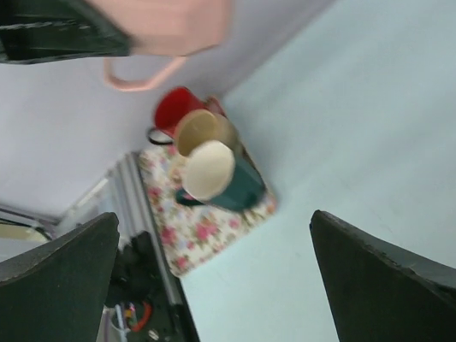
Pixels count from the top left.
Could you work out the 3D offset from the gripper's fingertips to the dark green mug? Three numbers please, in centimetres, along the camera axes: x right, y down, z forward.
(0.5, -1.9, 30.1)
